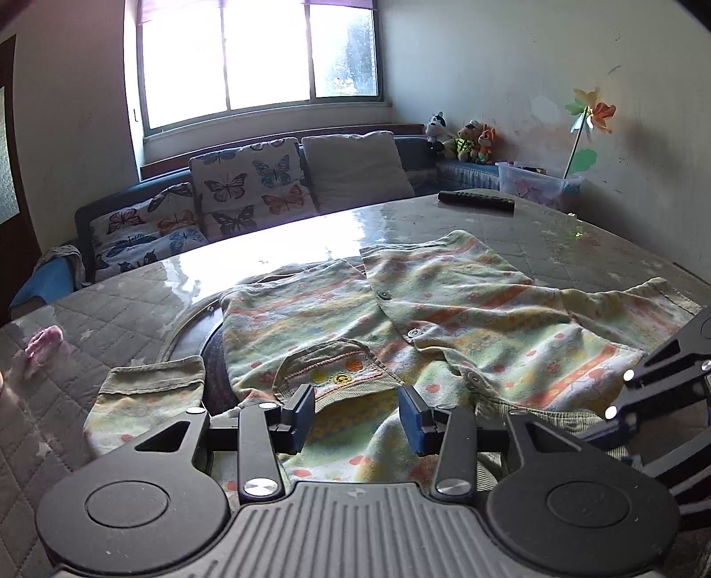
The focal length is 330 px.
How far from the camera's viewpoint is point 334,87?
2.353m

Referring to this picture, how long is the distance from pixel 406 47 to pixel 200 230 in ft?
7.144

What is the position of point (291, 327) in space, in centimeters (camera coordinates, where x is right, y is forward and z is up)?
(-6.1, 30.1, -1.4)

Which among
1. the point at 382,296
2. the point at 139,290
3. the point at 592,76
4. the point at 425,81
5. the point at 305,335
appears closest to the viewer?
the point at 305,335

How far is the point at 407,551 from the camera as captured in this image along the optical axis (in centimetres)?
4.1

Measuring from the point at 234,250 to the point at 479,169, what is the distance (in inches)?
68.23

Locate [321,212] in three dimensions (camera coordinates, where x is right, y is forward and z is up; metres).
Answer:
(-0.205, 1.763, 0.551)

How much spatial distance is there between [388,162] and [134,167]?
149.1 cm

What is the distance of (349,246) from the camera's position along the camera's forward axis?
1.492 ft

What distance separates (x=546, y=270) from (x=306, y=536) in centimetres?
42.0

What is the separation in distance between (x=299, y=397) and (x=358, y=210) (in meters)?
0.532

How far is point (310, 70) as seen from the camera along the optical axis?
7.157 feet

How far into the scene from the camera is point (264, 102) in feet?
7.152

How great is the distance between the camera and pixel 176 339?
0.297 meters

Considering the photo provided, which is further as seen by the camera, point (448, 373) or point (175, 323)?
point (175, 323)

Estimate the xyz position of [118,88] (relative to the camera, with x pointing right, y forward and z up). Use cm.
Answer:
(-131.2, 111.9, 122.4)

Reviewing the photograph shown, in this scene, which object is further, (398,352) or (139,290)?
(139,290)

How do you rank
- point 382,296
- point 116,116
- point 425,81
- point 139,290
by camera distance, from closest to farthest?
point 382,296 < point 139,290 < point 116,116 < point 425,81

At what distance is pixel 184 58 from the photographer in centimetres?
168.4

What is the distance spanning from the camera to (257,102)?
2.154m

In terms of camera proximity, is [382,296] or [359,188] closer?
[382,296]

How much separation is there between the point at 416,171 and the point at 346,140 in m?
0.527

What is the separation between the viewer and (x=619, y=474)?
0.049 m
